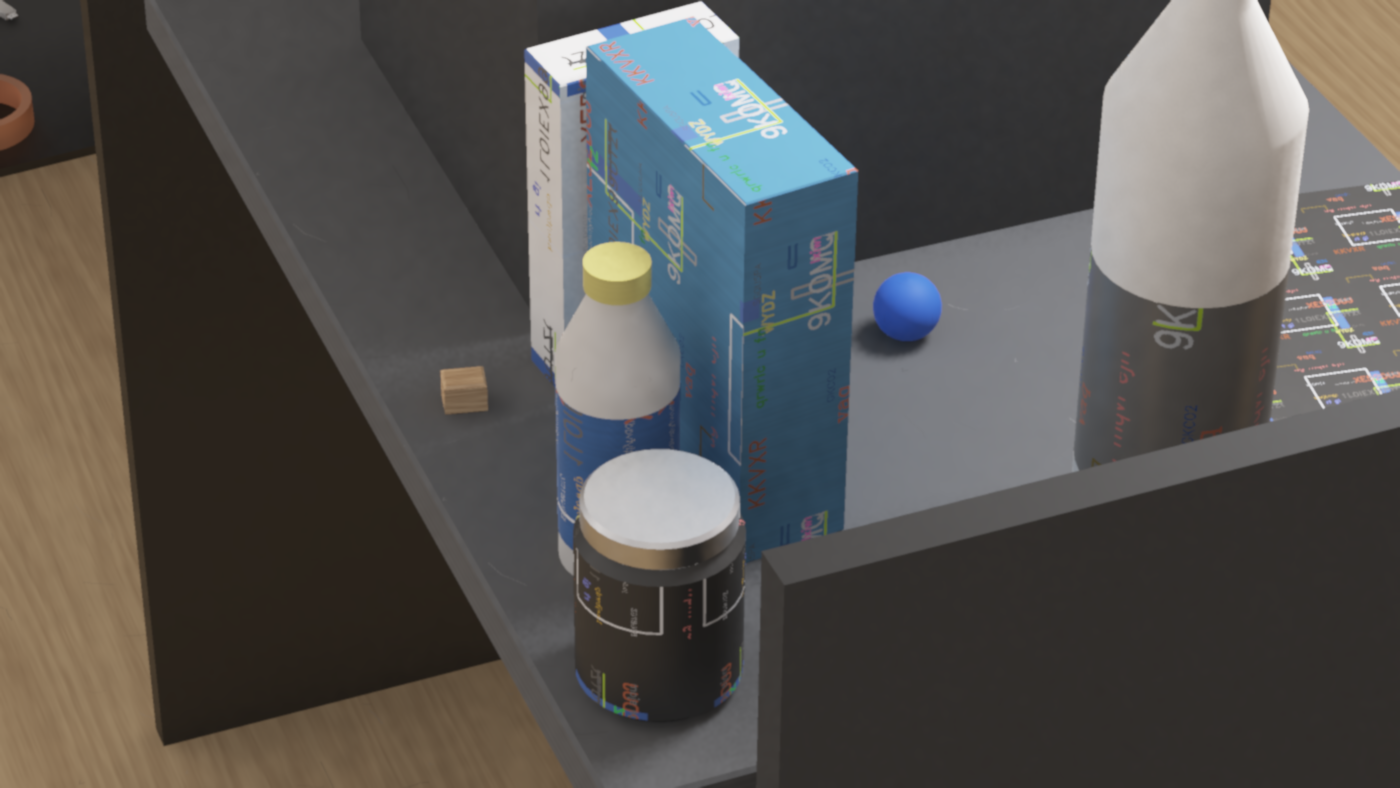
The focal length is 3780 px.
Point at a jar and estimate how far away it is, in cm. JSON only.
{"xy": [659, 585], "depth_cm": 160.2}
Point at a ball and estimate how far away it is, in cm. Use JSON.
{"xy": [907, 306], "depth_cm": 186.3}
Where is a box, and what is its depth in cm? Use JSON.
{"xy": [734, 263], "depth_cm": 164.9}
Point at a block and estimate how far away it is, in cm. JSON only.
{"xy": [464, 390], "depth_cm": 182.5}
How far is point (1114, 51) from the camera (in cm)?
192.7
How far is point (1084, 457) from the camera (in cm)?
172.8
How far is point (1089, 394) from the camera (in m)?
1.71
